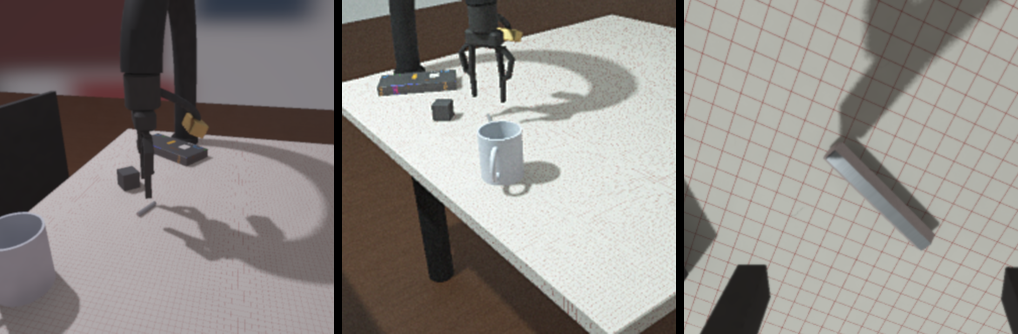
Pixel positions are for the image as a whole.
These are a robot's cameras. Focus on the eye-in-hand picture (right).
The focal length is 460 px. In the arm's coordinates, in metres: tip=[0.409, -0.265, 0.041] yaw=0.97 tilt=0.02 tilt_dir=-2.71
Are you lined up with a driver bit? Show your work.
Driver bit: pixel (879, 195)
Where the gripper would land: (888, 204)
Error right in the picture ≈ -0.004 m
Error up in the picture ≈ 0.004 m
Picture right, in the arm's axes = (cos(yaw), sin(yaw)) = (cos(0.97), sin(0.97)) = (0.565, 0.825)
Picture up, in the arm's axes = (-sin(yaw), cos(yaw)) = (-0.825, 0.565)
Move = error right × picture right + error up × picture up = -0.004 × (0.565, 0.825) + 0.004 × (-0.825, 0.565) = (-0.006, -0.001) m
Goal = tip + move = (0.409, -0.265) + (-0.006, -0.001) = (0.403, -0.266) m
Distance to move = √((-0.006)² + (-0.001)²) = 0.006 m
Lined up (within 0.02 m)? 0.006 < 0.02, so yes
